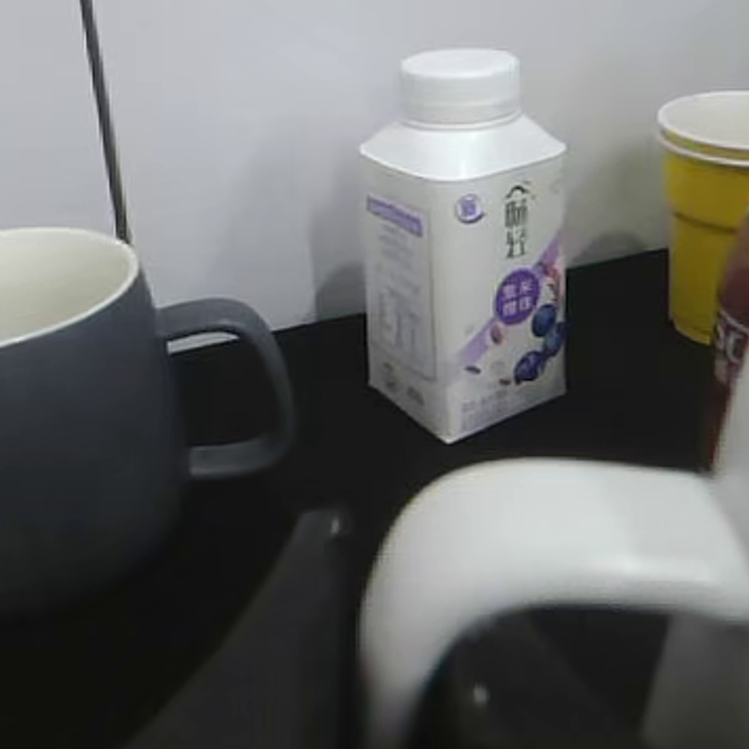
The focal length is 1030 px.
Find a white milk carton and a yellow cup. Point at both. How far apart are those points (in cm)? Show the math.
White milk carton: pixel (466, 177), depth ≈ 31.8 cm
Yellow cup: pixel (718, 135), depth ≈ 39.8 cm
Gap across the image ≈ 10.8 cm
Depth gap = 39.8 − 31.8 = 8.0 cm
Straight-line distance = √(gap across the image² + depth gap²) = √(10.8² + 8.0²) = 13.4 cm
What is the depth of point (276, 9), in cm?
38.2
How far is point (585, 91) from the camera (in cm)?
44.7
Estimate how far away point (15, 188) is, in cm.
37.1
